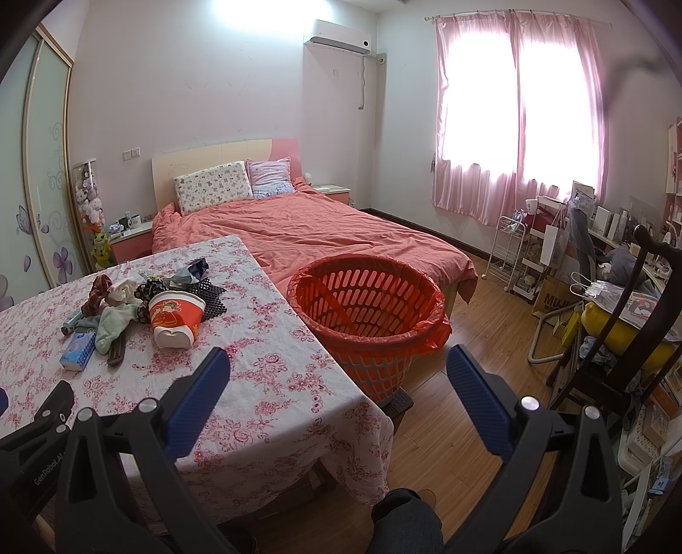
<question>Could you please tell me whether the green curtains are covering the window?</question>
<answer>The curtains are pink, and they cover it.</answer>
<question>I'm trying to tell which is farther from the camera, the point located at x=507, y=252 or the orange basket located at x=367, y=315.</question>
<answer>The point located at x=507, y=252.</answer>
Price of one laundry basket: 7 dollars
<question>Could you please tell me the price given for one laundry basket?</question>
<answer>The price given for one laundry basket is 7 dollars.</answer>
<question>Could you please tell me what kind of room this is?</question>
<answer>A bedroom</answer>
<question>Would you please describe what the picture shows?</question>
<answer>A robot's grippers are in front of a table with a floral cloth, a paper tub and small items on it, with a red basket, a bed and a cluttered desk area beyond.</answer>
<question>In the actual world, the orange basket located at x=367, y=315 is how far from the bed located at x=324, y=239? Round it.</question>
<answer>0.8 meters.</answer>
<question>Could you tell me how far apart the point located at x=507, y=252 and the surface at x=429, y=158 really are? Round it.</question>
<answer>1.3 meters.</answer>
